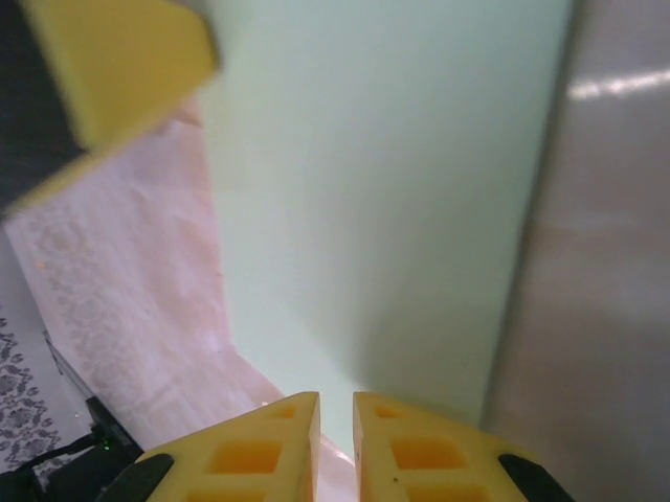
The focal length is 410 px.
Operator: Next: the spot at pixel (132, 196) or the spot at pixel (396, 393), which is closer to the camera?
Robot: The closer one is the spot at pixel (396, 393).
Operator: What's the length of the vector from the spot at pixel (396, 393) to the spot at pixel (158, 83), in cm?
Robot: Roughly 8.7 cm.
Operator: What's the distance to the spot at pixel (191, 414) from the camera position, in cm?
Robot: Close to 21.8 cm.
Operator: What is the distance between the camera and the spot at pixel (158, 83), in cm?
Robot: Its depth is about 8.4 cm.
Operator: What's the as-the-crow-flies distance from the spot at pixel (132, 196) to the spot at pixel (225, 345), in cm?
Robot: Best guess: 7.5 cm.
